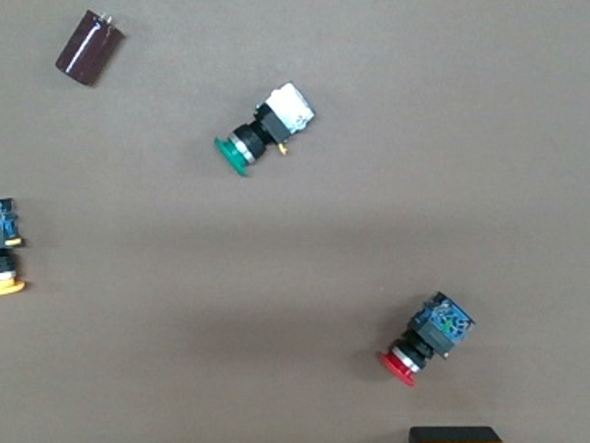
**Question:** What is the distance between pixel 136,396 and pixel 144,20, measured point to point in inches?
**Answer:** 12.6 inches.

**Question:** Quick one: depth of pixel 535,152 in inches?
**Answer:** 21.1 inches.

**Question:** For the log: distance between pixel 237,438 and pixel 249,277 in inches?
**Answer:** 5.9 inches.

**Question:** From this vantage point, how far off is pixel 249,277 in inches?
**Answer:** 21.3 inches.

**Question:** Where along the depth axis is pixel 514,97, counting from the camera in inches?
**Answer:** 20.8 inches.

